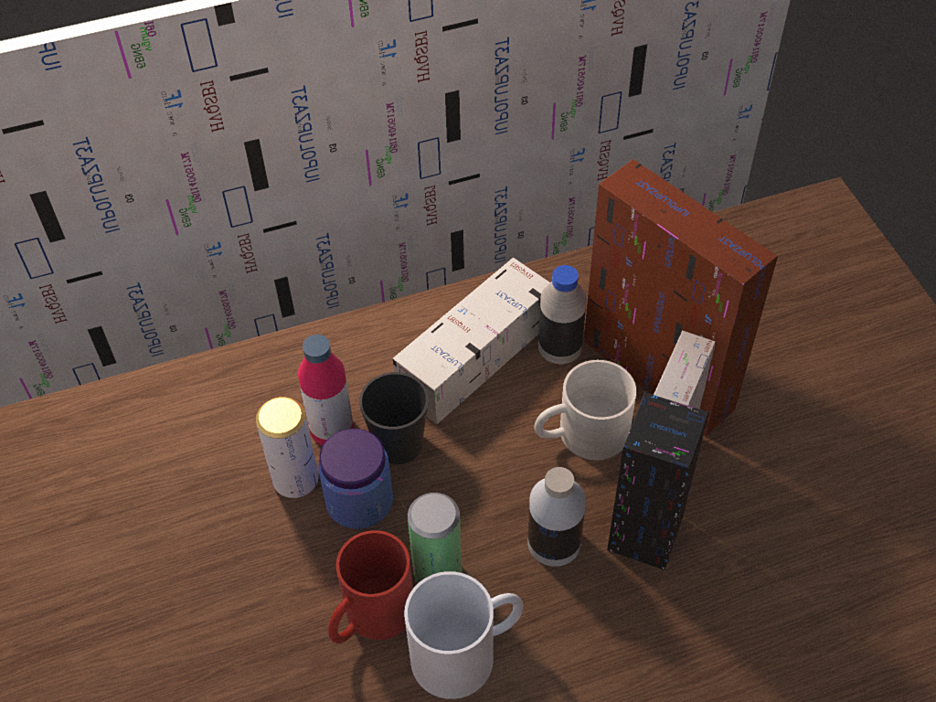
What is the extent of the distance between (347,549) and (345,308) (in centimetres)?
71.2

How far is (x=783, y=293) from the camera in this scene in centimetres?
157.6

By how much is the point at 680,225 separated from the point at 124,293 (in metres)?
0.841

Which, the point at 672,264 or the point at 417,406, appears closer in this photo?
the point at 672,264

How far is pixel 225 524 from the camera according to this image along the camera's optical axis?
1387 millimetres

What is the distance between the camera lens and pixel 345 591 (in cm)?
123.7

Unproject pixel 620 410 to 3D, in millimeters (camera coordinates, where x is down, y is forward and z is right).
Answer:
(71, 1461, 181)

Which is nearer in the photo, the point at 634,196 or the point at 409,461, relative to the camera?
the point at 634,196

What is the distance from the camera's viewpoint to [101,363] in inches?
71.81

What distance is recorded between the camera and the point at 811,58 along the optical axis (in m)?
3.182

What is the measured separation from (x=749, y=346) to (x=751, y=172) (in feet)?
5.495

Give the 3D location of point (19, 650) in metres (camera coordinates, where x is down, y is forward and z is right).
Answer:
(0.317, 1.299, -0.475)

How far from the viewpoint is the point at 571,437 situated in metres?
1.415

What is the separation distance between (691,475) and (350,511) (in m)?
0.371

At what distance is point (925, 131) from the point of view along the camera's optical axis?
301.3 centimetres

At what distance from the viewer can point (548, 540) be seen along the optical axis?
1.304 metres

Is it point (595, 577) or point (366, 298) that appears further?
point (366, 298)
